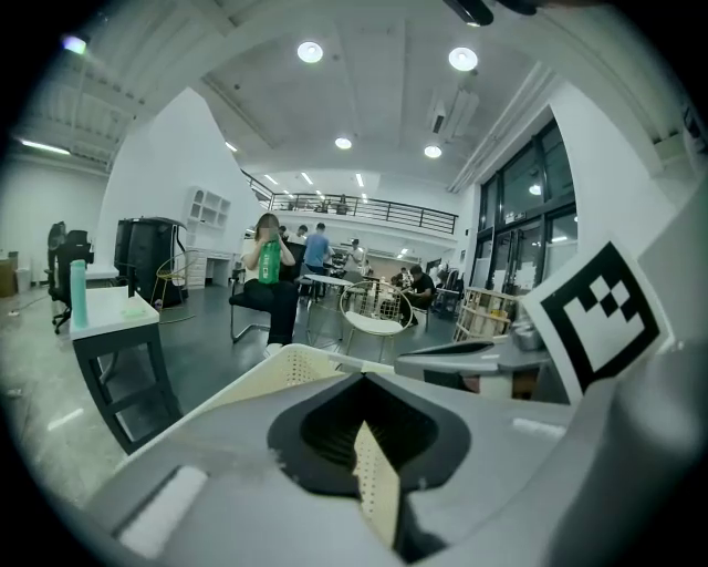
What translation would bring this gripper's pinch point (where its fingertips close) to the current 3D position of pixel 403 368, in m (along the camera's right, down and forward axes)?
(0.033, 0.021, 0.036)

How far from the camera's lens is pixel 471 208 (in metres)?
4.188

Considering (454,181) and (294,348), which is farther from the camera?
(454,181)

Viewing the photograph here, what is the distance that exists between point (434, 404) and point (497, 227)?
15.879 feet

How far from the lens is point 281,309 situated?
1017mm

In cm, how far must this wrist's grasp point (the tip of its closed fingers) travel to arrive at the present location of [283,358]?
26.2

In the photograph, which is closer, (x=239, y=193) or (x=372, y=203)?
(x=239, y=193)

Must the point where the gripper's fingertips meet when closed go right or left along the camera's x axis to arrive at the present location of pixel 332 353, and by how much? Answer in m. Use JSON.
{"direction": "left", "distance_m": 0.063}

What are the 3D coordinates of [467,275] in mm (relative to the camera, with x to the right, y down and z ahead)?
(3089, -386, 4299)

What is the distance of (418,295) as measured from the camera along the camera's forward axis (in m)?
2.688

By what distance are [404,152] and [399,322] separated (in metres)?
5.416

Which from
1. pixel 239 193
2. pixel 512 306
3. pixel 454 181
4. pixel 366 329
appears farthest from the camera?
pixel 454 181

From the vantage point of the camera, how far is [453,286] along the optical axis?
4313 millimetres

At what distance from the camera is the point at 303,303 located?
298.4 centimetres

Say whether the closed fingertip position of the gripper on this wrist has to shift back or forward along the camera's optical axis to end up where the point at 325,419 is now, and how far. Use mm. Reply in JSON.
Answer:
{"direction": "back", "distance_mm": 38}

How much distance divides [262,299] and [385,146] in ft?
19.882

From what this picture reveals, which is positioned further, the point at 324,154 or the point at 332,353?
the point at 324,154

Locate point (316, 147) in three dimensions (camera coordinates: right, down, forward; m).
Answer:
(-1.532, -5.080, 4.875)

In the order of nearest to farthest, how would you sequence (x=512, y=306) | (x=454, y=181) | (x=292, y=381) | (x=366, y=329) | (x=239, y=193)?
(x=292, y=381)
(x=366, y=329)
(x=512, y=306)
(x=239, y=193)
(x=454, y=181)

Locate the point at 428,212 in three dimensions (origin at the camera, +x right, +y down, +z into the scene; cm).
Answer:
(240.0, -266.0, 526.1)

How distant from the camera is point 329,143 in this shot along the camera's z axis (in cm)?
465.9

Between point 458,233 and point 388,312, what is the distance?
421.5cm

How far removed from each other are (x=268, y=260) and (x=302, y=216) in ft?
17.740

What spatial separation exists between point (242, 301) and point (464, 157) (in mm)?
6358

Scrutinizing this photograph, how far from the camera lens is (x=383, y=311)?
2.835m

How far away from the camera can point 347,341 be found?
1.817 metres

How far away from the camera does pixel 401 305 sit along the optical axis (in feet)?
9.341
